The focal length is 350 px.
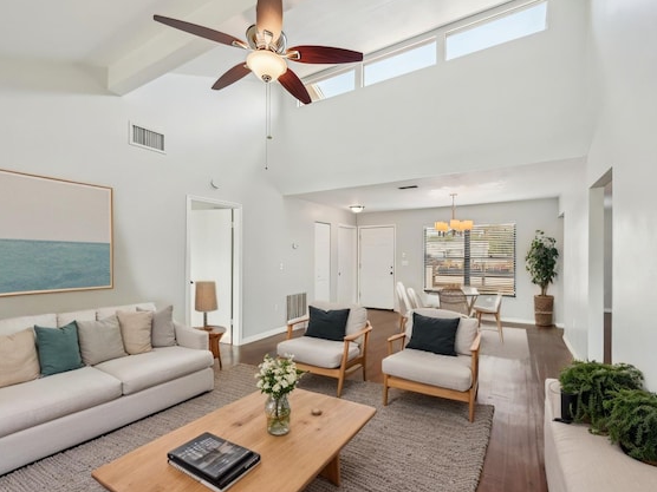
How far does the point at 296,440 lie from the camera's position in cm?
194

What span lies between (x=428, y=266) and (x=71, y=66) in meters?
6.84

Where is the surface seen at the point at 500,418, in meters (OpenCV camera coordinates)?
(1.49, 1.49, 2.95)

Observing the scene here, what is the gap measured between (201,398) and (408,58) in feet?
16.0

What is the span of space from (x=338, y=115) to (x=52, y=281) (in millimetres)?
3933

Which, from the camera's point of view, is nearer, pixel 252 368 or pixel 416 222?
pixel 252 368

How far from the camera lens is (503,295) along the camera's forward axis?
6.91 m

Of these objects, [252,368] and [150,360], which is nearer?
[150,360]

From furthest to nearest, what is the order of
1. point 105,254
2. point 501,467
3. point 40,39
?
point 105,254 > point 40,39 > point 501,467

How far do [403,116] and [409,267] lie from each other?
4.22 metres

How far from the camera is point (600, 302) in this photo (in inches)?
138

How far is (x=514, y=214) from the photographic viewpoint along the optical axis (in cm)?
681

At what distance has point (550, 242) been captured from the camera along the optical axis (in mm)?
6404

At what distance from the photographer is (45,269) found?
3271 millimetres

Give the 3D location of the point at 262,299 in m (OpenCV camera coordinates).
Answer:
(-1.07, 0.87, 5.69)

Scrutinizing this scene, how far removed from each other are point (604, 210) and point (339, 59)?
3.39m

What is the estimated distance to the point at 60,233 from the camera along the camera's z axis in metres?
3.37

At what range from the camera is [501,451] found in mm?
2467

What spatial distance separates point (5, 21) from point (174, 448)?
317 cm

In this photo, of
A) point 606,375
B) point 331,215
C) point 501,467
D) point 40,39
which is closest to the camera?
point 606,375

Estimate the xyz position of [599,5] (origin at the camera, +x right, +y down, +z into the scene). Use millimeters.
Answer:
(2305, -2047, 2865)

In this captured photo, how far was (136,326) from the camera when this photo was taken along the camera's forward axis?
3407 millimetres
